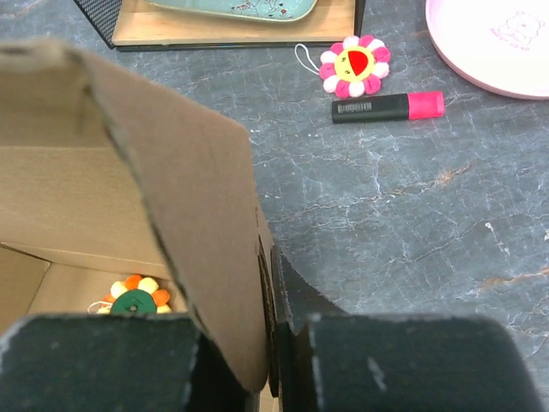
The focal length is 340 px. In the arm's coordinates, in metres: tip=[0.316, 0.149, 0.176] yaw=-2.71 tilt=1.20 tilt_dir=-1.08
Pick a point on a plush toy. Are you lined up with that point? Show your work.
Plush toy: at (135, 295)
Where the gripper would land, going straight down: (297, 288)
Offset right in the image ≈ -0.143 m
Offset up in the image ≈ -0.006 m
Image right, in the arm's axes = (cos(yaw), sin(yaw)) = (cos(-2.71), sin(-2.71)) = (-0.908, -0.418)
Image up, in the arm's axes = (-sin(yaw), cos(yaw)) = (0.418, -0.908)
Move = offset right × image right + offset up × image up = -0.143 × (-0.908, -0.418) + (-0.006) × (0.418, -0.908) = (0.127, 0.065) m
Goal = tip + move = (0.316, 0.149) + (0.127, 0.065) = (0.443, 0.214) m
Length of the move = √(0.127² + 0.065²) = 0.143 m
Lined up (within 0.02 m)? 0.143 ≥ 0.02, so no
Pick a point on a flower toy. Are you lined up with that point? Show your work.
Flower toy: at (353, 69)
Where the gripper would land, going straight down: (297, 288)
Offset right in the image ≈ 0.066 m
Offset up in the image ≈ 0.213 m
Image right, in the arm's axes = (cos(yaw), sin(yaw)) = (cos(-2.71), sin(-2.71)) = (-0.908, -0.418)
Image up, in the arm's axes = (-sin(yaw), cos(yaw)) = (0.418, -0.908)
Move = offset right × image right + offset up × image up = 0.066 × (-0.908, -0.418) + 0.213 × (0.418, -0.908) = (0.029, -0.221) m
Goal = tip + move = (0.316, 0.149) + (0.029, -0.221) = (0.345, -0.072) m
Length of the move = √(0.029² + (-0.221)²) = 0.223 m
Lined up (within 0.02 m)? 0.223 ≥ 0.02, so no
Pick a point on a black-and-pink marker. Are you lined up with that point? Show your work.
Black-and-pink marker: at (407, 106)
Where the gripper would land, going straight down: (297, 288)
Offset right in the image ≈ 0.111 m
Offset up in the image ≈ 0.166 m
Image right, in the arm's axes = (cos(yaw), sin(yaw)) = (cos(-2.71), sin(-2.71)) = (-0.908, -0.418)
Image up, in the arm's axes = (-sin(yaw), cos(yaw)) = (0.418, -0.908)
Move = offset right × image right + offset up × image up = 0.111 × (-0.908, -0.418) + 0.166 × (0.418, -0.908) = (-0.031, -0.197) m
Goal = tip + move = (0.316, 0.149) + (-0.031, -0.197) = (0.285, -0.048) m
Length of the move = √((-0.031)² + (-0.197)²) = 0.199 m
Lined up (within 0.02 m)? 0.199 ≥ 0.02, so no
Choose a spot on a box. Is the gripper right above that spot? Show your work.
Box: at (130, 25)
Where the gripper would land, going straight down: (297, 288)
Offset right in the image ≈ -0.189 m
Offset up in the image ≈ 0.311 m
Image right, in the arm's axes = (cos(yaw), sin(yaw)) = (cos(-2.71), sin(-2.71)) = (-0.908, -0.418)
Image up, in the arm's axes = (-sin(yaw), cos(yaw)) = (0.418, -0.908)
Move = offset right × image right + offset up × image up = -0.189 × (-0.908, -0.418) + 0.311 × (0.418, -0.908) = (0.302, -0.203) m
Goal = tip + move = (0.316, 0.149) + (0.302, -0.203) = (0.618, -0.054) m
Length of the move = √(0.302² + (-0.203)²) = 0.364 m
Lined up (within 0.02 m)? 0.364 ≥ 0.02, so no
